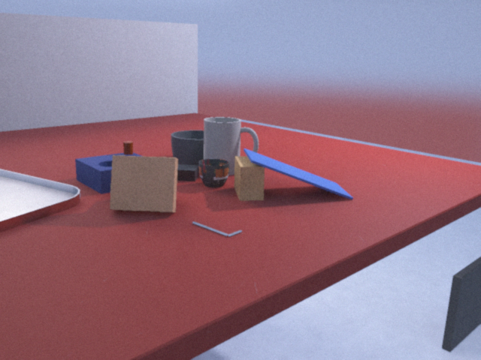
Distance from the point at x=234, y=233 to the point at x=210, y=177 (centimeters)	22.1
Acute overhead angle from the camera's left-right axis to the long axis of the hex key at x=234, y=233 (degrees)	42
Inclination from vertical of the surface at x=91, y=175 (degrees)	0
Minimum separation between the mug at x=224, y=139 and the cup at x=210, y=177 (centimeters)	4.1
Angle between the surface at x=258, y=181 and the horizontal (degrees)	90
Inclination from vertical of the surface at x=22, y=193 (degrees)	90
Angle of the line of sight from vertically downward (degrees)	74
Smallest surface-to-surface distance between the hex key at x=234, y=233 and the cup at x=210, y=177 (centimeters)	17.5
